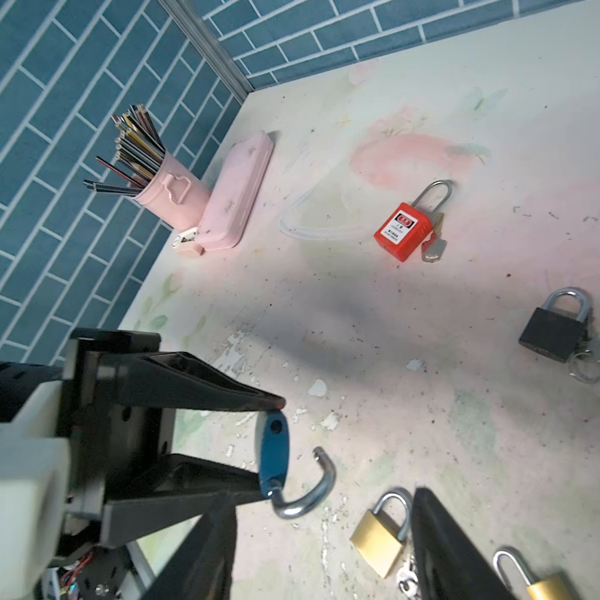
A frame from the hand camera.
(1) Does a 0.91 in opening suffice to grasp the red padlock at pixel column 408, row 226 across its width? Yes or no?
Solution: No
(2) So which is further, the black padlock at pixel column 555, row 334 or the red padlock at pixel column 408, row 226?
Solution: The red padlock
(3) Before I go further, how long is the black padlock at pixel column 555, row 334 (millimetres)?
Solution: About 55 mm
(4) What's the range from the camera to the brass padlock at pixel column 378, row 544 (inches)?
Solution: About 10.0 in
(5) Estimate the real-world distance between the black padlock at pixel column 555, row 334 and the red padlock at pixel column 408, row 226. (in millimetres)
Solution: About 156 mm
